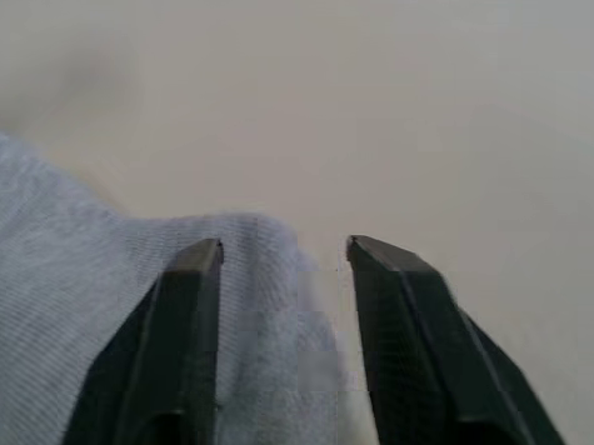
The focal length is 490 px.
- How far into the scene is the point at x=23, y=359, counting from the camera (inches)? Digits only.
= 4.1
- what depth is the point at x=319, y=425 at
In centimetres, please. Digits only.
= 8.7
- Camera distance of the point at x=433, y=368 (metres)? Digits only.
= 0.064
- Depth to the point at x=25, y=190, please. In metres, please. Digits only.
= 0.151
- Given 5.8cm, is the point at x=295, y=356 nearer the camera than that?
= No.
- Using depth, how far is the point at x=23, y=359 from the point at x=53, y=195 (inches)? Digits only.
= 2.3
